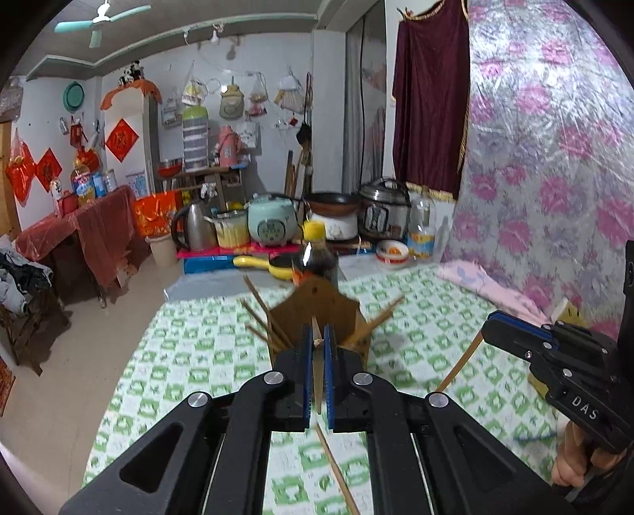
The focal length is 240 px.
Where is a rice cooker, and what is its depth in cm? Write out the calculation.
Pixel: (274, 226)
Endpoints: (248, 222), (296, 218)
Size in the image = sqrt((296 - 248)^2 + (222 - 218)^2) = 48 px
Physical size ≈ 20.9 cm
Distance = focal length * physical size / size in the image = 240 * 20.9 / 48 = 104.5 cm
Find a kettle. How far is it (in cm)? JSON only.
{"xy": [199, 235], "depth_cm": 99.7}
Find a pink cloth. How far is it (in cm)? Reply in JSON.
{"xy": [465, 274], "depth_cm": 68.5}
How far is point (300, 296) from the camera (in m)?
0.353
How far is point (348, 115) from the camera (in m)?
2.014
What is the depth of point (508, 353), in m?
0.410
